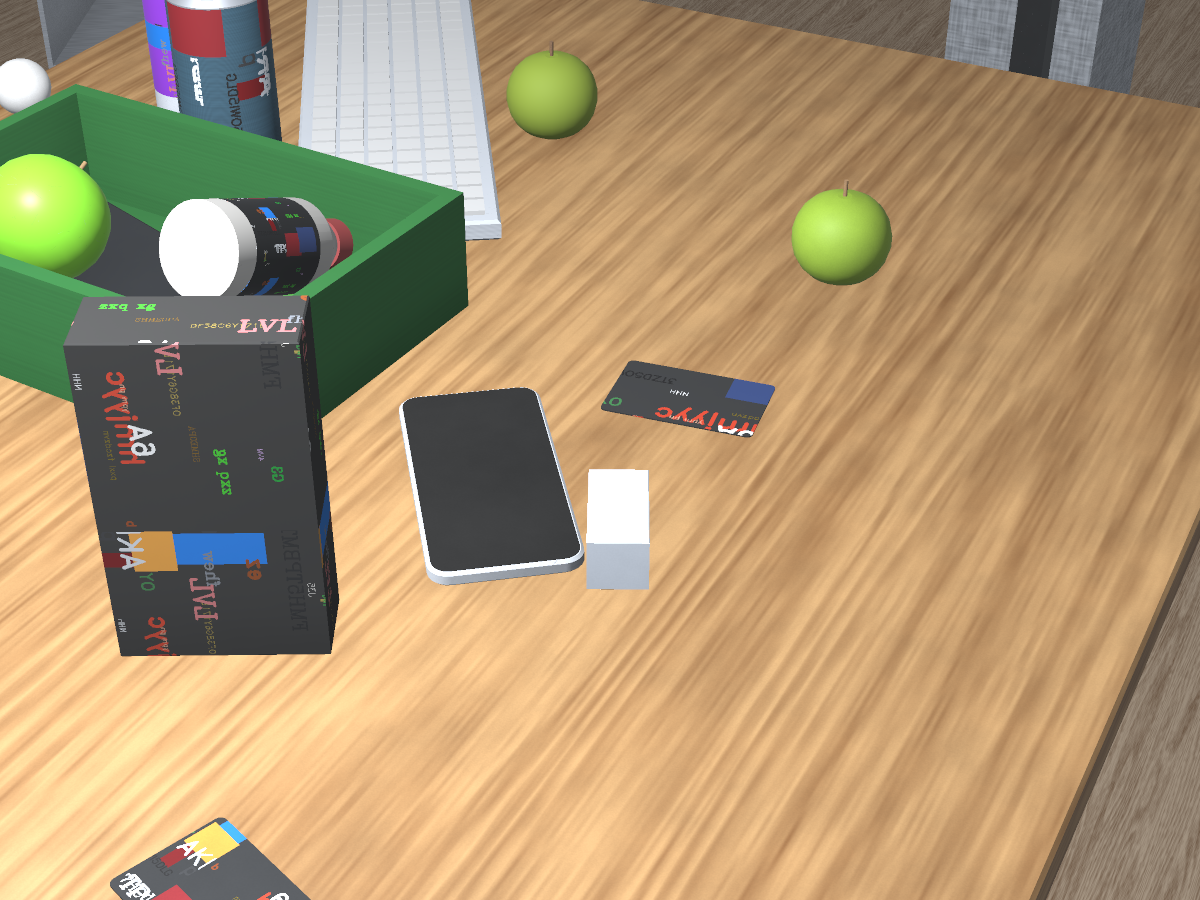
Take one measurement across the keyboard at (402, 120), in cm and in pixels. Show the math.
Actual span ~ 13.0 cm
Edges: (300, 120), (486, 120)
Apparent span = 486 - 300 = 186 px
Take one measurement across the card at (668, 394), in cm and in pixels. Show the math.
Actual span ~ 8.5 cm
Edges: (614, 384), (763, 412)
Apparent span = sqrt((763 - 614)**2 + (412 - 384)**2) = 152 px
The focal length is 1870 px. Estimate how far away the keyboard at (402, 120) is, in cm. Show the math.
Distance = focal length * actual span / apparent span = 1870 * 13.0 / 186 = 130.7 cm
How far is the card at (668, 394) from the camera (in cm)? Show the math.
Distance = focal length * actual span / apparent span = 1870 * 8.5 / 152 = 104.6 cm
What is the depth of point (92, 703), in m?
0.829
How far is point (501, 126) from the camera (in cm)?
132.8
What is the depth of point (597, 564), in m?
0.887
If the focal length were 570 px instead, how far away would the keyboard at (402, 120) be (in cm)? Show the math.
Distance = focal length * actual span / apparent span = 570 * 13.0 / 186 = 39.8 cm
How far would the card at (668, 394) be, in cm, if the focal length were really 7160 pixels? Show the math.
Distance = focal length * actual span / apparent span = 7160 * 8.5 / 152 = 400.4 cm
